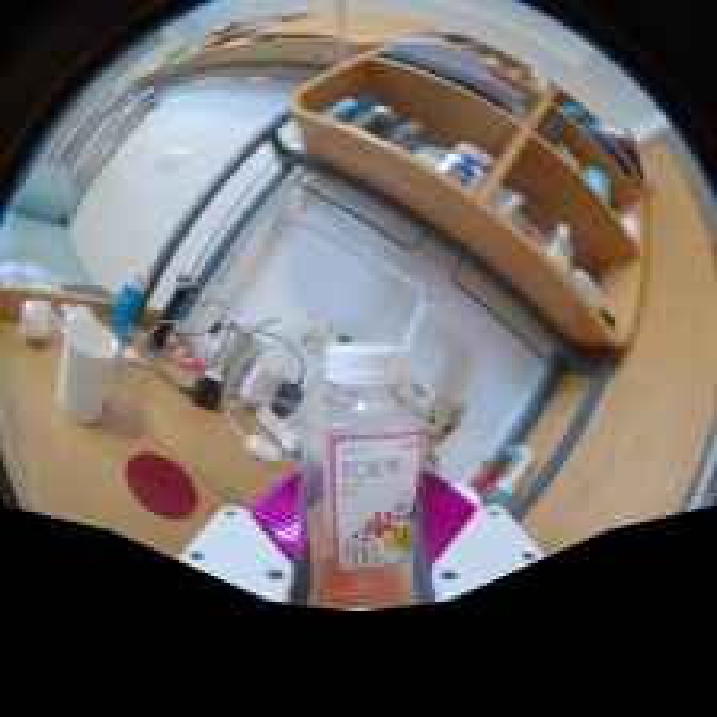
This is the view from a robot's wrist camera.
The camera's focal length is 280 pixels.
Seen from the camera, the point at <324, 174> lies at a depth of 48.4 cm.
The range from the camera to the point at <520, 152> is 39.1 cm.
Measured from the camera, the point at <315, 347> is 60.1 cm away.
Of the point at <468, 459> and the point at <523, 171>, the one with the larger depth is the point at <468, 459>.
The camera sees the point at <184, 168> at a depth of 60.7 cm.
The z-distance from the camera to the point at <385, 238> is 59.7 cm.
